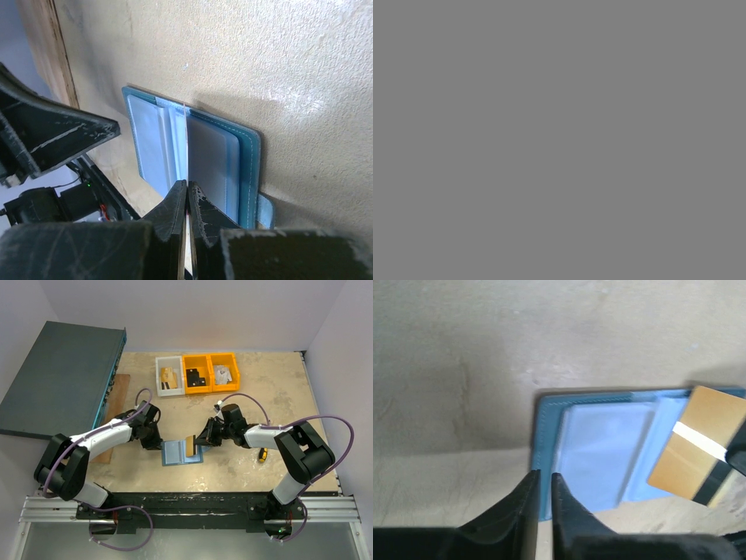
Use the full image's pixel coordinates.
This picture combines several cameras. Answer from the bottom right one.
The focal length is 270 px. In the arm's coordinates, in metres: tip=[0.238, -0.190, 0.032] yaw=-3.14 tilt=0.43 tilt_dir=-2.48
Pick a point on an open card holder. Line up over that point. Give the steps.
Open card holder: pixel (597, 450)
Where the gripper would land: (536, 456)
Gap right in the picture ≈ 0.039 m
Gap up in the picture ≈ -0.002 m
Picture right, in the arm's axes = (cos(yaw), sin(yaw)) = (cos(-3.14), sin(-3.14)) = (-1.000, -0.002)
Picture up, in the arm's axes = (-sin(yaw), cos(yaw)) = (0.002, -1.000)
Move = gap right · picture right + gap up · picture up = 0.039 · (-1.000, -0.002) + (-0.002) · (0.002, -1.000) = (-0.039, 0.002) m
New position = tip + move = (0.238, -0.190) + (-0.039, 0.002) = (0.199, -0.188) m
Length of the move = √((-0.039)² + 0.002²) = 0.039 m
Lined up already (within 0.02 m)? 0.039 ≥ 0.02, so no
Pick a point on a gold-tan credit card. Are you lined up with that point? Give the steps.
Gold-tan credit card: pixel (710, 445)
Where the gripper would land: (536, 456)
Gap right in the picture ≈ 0.118 m
Gap up in the picture ≈ -0.005 m, ignoring height (the point only appears above the landing spot because of the viewpoint)
Picture right, in the arm's axes = (cos(yaw), sin(yaw)) = (cos(-3.14), sin(-3.14)) = (-1.000, -0.002)
Picture up, in the arm's axes = (-sin(yaw), cos(yaw)) = (0.002, -1.000)
Move = gap right · picture right + gap up · picture up = 0.118 · (-1.000, -0.002) + (-0.005) · (0.002, -1.000) = (-0.118, 0.005) m
New position = tip + move = (0.238, -0.190) + (-0.118, 0.005) = (0.120, -0.185) m
Length of the move = √((-0.118)² + 0.005²) = 0.118 m
Lined up (within 0.02 m)? 0.118 ≥ 0.02, so no
